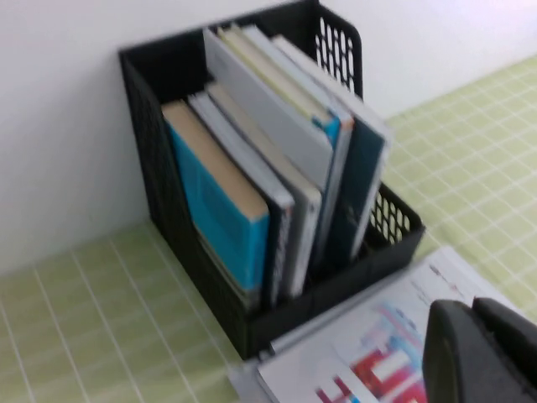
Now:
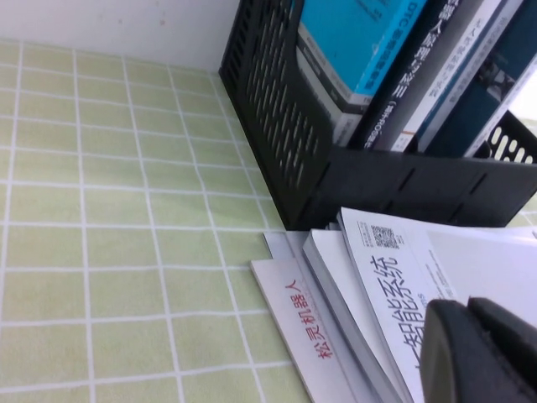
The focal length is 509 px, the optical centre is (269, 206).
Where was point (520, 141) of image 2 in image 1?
[395, 203]
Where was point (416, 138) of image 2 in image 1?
[313, 248]
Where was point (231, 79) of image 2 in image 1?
[161, 225]
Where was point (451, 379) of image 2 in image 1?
on the gripper
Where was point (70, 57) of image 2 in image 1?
[35, 273]
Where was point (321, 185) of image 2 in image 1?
[251, 339]
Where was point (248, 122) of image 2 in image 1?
[187, 267]
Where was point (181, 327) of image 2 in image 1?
out of view
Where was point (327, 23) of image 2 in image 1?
[211, 231]
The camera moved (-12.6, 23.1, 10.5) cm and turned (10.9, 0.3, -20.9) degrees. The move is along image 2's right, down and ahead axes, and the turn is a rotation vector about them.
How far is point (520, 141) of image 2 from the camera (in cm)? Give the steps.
Same point in image 1: (395, 203)
Lens distortion: small
Corrected for the turn = (395, 203) rotated by (-10.9, -0.3, 20.9) degrees = (370, 345)
Disparity in y = 345 − 141 = 204 px
Pixels from centre = 345 − 206 = 139 px
Depth = (focal length × move down − pixels from centre × move ahead) ÷ disparity = (509 × 23.1 − 139 × 10.5) ÷ 204 = (11757.9 − 1459.5) ÷ 204 = 10298.4 ÷ 204 = 50.5 cm
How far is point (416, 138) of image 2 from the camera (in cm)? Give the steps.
Same point in image 1: (313, 248)
Lens distortion: small
Corrected for the turn = (313, 248) rotated by (-10.9, -0.3, 20.9) degrees = (275, 359)
Disparity in y = 359 − 138 = 221 px
Pixels from centre = 359 − 206 = 153 px
Depth = (focal length × move down − pixels from centre × move ahead) ÷ disparity = (509 × 23.1 − 153 × 10.5) ÷ 221 = (11757.9 − 1606.5) ÷ 221 = 10151.4 ÷ 221 = 45.9 cm
